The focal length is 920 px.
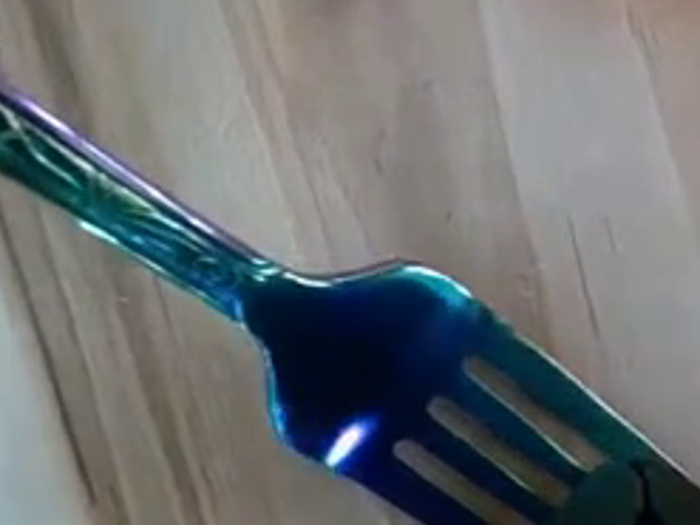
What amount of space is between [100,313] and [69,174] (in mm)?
17

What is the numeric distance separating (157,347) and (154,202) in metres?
0.02

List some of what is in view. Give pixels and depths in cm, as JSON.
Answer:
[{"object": "blue fork", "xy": [395, 412], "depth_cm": 11.0}]

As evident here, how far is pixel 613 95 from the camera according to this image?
11.4 centimetres

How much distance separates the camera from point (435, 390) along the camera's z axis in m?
0.11

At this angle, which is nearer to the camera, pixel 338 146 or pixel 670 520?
pixel 670 520

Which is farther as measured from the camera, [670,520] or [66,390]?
[66,390]

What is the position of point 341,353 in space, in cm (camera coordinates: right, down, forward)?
(-0.1, 1.1, 11.1)

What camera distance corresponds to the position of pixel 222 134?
11.8cm

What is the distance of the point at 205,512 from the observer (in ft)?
0.37

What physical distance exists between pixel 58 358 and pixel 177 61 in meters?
0.04

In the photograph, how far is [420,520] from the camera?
11.0cm

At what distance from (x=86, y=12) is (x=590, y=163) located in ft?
0.20

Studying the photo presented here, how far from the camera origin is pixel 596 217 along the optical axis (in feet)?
0.37

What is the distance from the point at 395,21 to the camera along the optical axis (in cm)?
11.7

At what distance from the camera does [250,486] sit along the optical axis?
113 mm

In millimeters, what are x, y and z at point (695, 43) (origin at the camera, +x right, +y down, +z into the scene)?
(44, -28, 113)
